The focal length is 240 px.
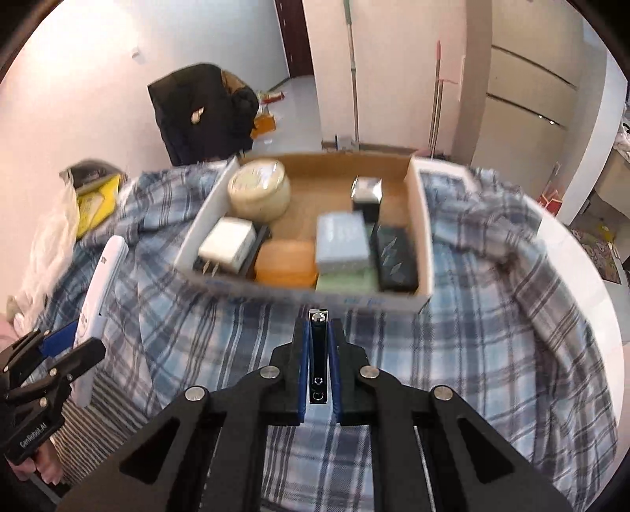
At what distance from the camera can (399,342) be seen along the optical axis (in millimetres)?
191

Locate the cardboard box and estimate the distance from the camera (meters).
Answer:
[419, 220], 0.223 meters

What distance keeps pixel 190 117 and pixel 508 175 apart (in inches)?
71.52

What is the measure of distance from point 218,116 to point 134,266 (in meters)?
1.211

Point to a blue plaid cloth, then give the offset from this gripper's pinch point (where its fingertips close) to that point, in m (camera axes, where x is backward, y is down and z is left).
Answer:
(491, 315), offset (-0.056, 0.014, -0.172)

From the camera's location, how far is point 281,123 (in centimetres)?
210.8

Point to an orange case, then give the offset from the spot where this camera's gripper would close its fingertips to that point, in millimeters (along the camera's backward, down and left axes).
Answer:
(285, 262), offset (-98, -37, 28)

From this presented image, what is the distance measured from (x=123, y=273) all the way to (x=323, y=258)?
294 mm

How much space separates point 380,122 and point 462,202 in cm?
144.1

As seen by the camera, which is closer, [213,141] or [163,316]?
[163,316]

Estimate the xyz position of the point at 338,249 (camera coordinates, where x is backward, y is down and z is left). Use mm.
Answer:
(-214, -12, -22)

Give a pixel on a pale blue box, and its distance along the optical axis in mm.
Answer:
(342, 240), 220 mm

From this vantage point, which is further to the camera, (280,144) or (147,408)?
(280,144)

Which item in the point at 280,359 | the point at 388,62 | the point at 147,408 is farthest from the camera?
the point at 388,62

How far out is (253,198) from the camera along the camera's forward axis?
25.0cm

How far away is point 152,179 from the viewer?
0.380 m

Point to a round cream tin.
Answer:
(260, 193)

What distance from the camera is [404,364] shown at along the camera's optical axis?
18.0cm

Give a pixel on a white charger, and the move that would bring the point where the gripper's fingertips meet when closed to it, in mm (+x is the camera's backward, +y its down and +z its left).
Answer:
(228, 240), offset (-105, -59, 87)

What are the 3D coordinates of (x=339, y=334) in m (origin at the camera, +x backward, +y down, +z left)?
(-0.106, 0.032, -0.012)

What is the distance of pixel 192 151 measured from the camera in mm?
1290

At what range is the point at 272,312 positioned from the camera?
21.6 centimetres

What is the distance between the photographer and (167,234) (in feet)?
1.020
